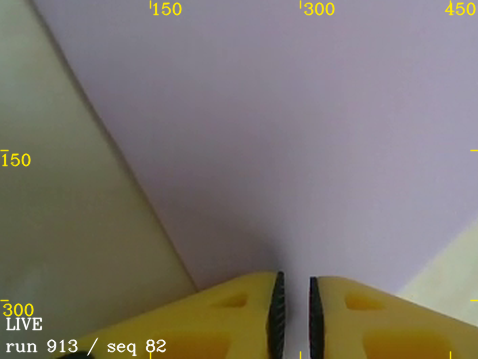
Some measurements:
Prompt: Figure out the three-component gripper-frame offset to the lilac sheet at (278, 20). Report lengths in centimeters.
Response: Left by 0 centimeters, up by 5 centimeters, forward by 2 centimeters.

